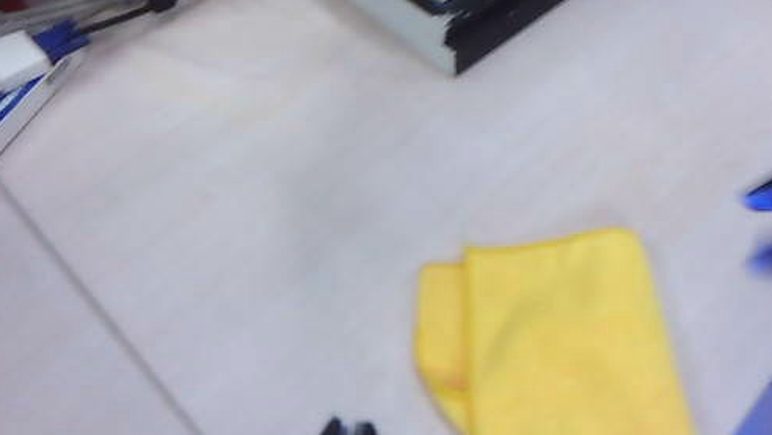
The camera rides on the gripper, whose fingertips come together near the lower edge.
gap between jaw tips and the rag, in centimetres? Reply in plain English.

That's about 36.8 centimeters.

